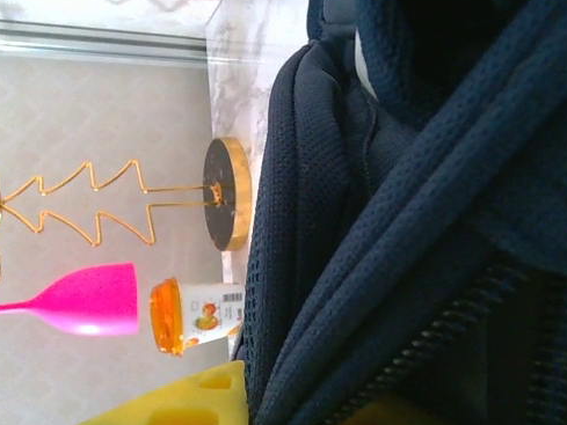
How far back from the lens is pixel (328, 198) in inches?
Approximately 3.0 inches.

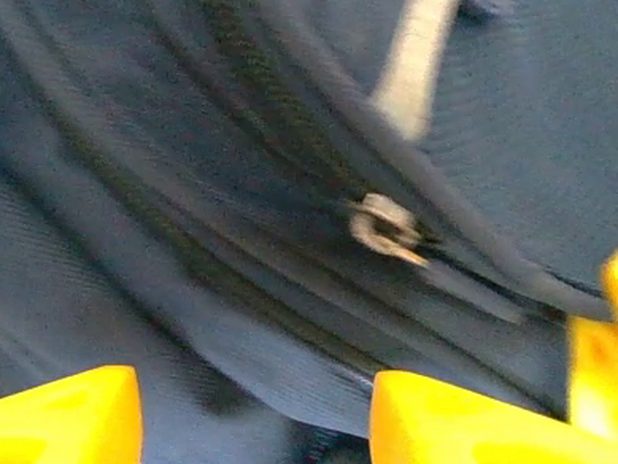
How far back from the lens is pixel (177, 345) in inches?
Approximately 5.1 inches.

